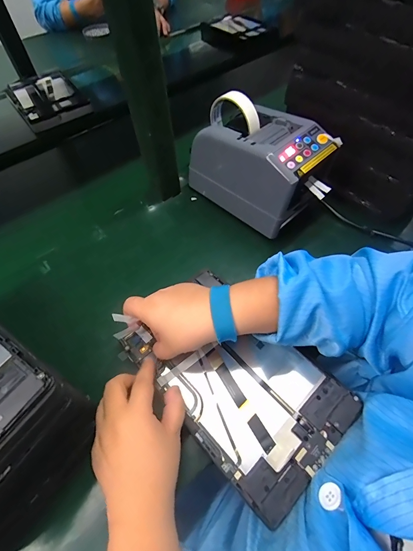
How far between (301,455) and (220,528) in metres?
0.17

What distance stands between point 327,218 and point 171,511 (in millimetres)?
443

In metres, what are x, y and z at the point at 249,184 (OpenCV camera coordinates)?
(0.061, -0.130, 0.412)

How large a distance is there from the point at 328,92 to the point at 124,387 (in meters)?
0.47

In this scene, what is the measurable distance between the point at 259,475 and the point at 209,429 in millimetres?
61

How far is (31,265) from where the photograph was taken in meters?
0.45

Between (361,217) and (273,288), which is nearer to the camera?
(273,288)

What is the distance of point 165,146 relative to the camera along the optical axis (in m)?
0.43

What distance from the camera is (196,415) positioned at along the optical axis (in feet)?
0.99

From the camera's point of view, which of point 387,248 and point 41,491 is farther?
point 387,248

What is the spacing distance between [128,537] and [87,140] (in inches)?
42.90

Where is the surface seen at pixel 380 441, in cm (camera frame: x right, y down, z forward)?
(13.0, 12.3, 21.6)

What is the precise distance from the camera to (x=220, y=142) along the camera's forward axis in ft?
1.33

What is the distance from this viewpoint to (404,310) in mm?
267

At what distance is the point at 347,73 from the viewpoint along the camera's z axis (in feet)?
1.27

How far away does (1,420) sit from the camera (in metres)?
0.20

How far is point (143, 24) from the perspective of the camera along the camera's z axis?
12.59 inches

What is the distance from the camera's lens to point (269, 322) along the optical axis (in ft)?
0.92

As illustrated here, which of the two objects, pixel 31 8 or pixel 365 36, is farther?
pixel 31 8

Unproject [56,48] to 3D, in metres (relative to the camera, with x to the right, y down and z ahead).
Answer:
(-0.647, -0.979, 1.248)

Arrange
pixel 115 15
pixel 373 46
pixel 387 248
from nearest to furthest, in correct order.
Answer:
pixel 115 15
pixel 373 46
pixel 387 248

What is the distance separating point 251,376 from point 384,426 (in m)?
0.13

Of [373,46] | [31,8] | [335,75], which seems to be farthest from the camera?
[31,8]
